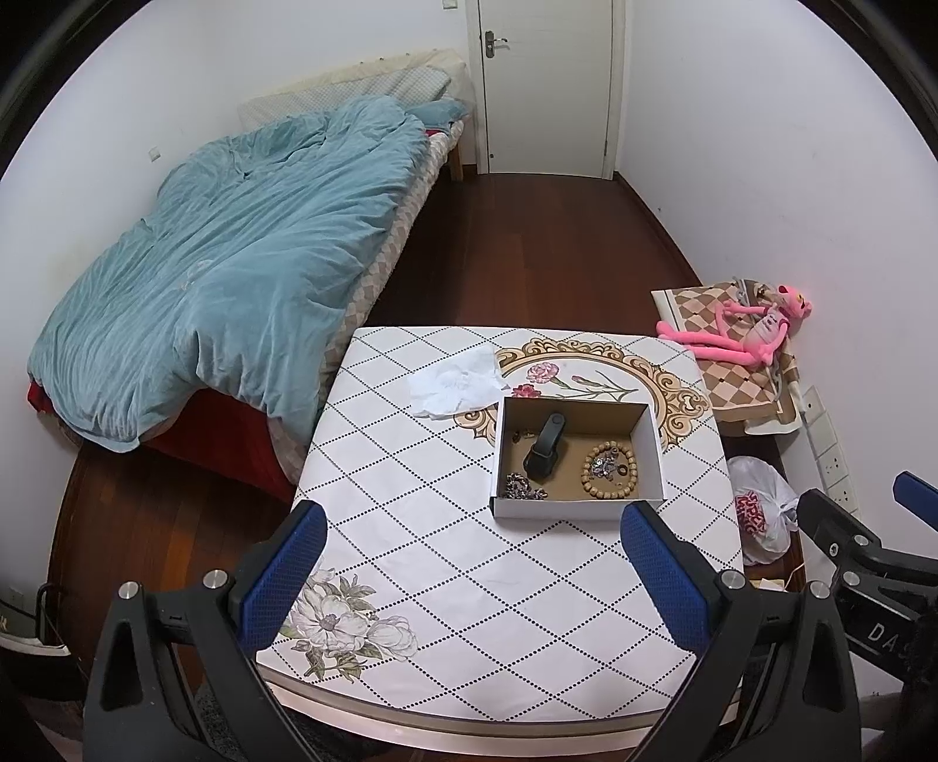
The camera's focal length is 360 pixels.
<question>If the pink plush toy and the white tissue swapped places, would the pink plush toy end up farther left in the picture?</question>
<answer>yes</answer>
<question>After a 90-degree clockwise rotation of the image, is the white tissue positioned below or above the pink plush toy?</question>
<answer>above</answer>
